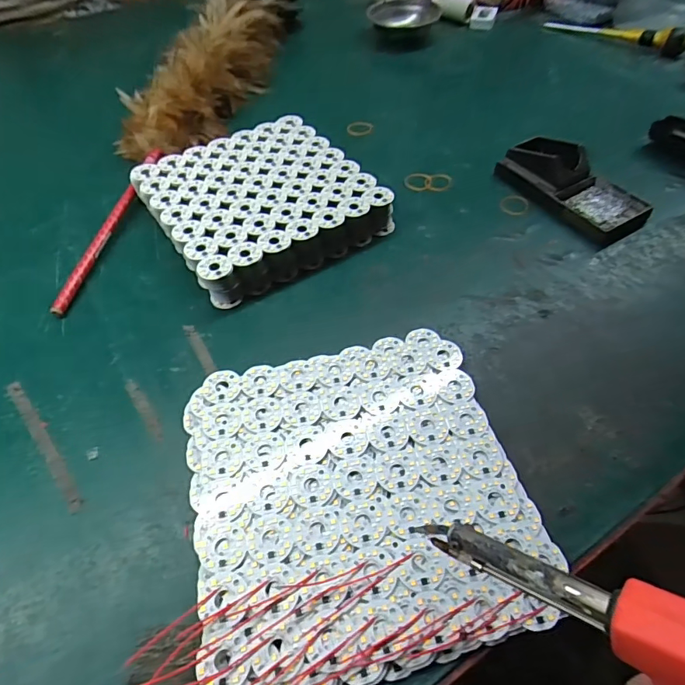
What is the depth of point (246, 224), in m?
0.489
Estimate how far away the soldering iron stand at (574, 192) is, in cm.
51.3
